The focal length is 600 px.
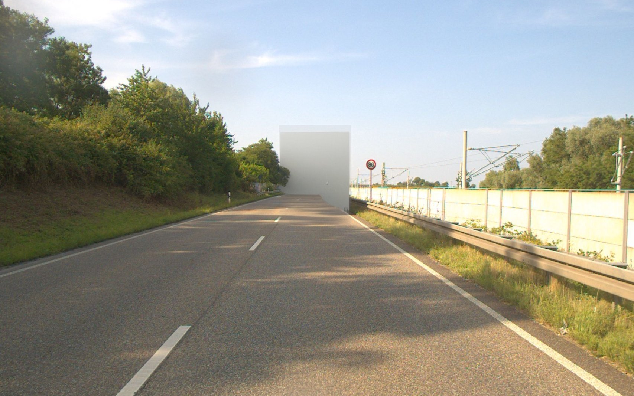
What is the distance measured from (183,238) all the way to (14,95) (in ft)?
103

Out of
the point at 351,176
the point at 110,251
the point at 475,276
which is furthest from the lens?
the point at 351,176

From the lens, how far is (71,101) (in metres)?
57.7

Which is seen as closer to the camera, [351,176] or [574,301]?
[574,301]

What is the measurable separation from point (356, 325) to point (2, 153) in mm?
19698

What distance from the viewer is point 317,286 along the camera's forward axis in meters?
9.44

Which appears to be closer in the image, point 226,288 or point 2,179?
point 226,288

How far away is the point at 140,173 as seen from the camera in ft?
117

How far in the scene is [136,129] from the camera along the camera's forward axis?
129 feet

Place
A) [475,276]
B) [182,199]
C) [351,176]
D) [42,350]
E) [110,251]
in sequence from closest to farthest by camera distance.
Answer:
[42,350], [475,276], [110,251], [351,176], [182,199]

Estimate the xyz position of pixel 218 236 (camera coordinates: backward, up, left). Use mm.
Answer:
(-18662, -1150, 3070)

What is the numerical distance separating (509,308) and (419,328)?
1.82 meters

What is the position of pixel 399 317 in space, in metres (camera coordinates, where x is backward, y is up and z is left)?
(-7.37, -1.39, -1.01)

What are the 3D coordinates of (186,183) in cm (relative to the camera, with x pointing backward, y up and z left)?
(-4624, 107, 1007)

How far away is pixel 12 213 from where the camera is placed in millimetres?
19495

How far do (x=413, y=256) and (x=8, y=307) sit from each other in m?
8.80

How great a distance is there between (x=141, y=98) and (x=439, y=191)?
77.2 feet

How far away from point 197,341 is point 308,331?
120 cm

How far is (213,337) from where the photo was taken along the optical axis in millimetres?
6130

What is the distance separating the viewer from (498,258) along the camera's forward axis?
1219cm

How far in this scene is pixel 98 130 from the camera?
36.2 meters

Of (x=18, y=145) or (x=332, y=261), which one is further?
(x=18, y=145)

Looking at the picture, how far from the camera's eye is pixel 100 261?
476 inches
